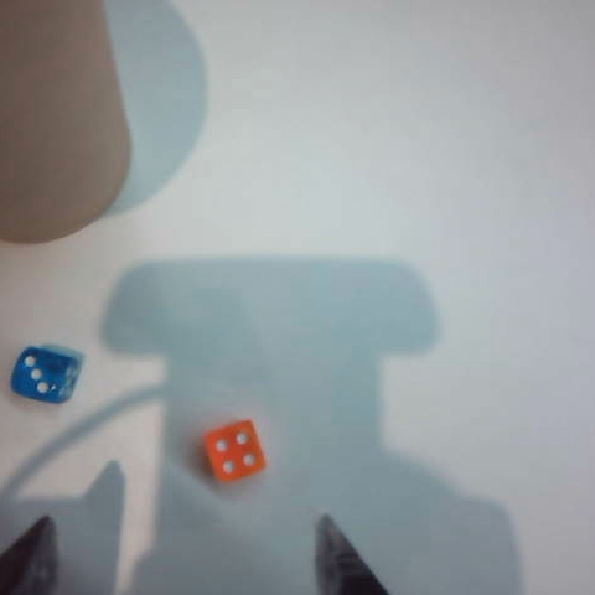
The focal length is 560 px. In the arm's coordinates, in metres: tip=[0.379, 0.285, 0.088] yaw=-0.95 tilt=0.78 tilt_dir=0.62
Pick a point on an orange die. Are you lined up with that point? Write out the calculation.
Orange die: at (234, 451)
Spot straight below the gripper: (203, 488)
Error right in the image: about 0.008 m
Error up in the image: about 0.009 m
Image right, in the arm's axes = (cos(yaw), sin(yaw)) = (cos(-0.95), sin(-0.95)) = (0.582, -0.813)
Image up, in the arm's axes = (-sin(yaw), cos(yaw)) = (0.813, 0.582)
Move = error right * image right + error up * image up = 0.008 * (0.582, -0.813) + 0.009 * (0.813, 0.582) = (0.012, -0.001) m
Goal = tip + move = (0.379, 0.285) + (0.012, -0.001) = (0.391, 0.284) m
Distance to move = sqrt(0.012^2 + (-0.001)^2) = 0.012 m
Lined up (within 0.02 m)? 0.012 < 0.02, so yes
